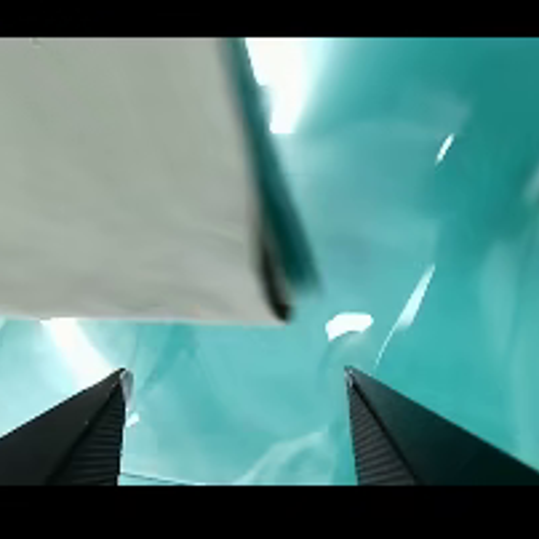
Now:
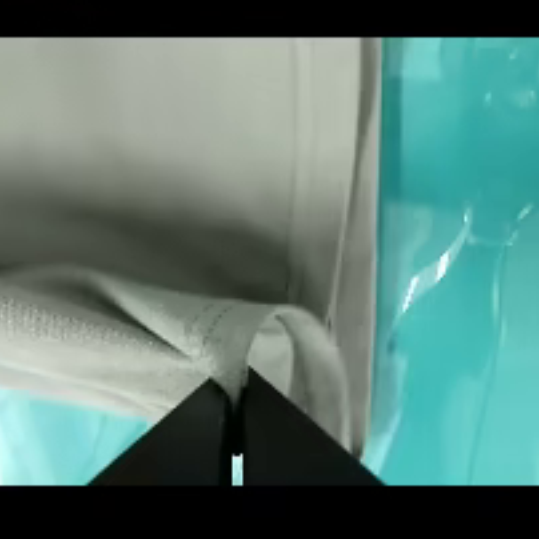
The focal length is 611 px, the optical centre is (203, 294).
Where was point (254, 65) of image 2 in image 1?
out of view
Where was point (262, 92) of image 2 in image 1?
out of view
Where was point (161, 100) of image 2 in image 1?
out of view
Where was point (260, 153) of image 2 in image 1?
out of view
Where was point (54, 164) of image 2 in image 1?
out of view
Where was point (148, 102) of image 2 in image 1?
out of view
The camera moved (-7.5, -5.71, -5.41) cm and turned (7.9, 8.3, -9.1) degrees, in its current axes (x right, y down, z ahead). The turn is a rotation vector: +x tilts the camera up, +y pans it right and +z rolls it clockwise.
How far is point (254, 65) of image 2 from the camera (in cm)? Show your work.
Same point in image 1: out of view, so can't triangulate
Depth ≈ 18.9 cm
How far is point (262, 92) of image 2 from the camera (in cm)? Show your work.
Same point in image 1: out of view, so can't triangulate
Depth ≈ 19.2 cm
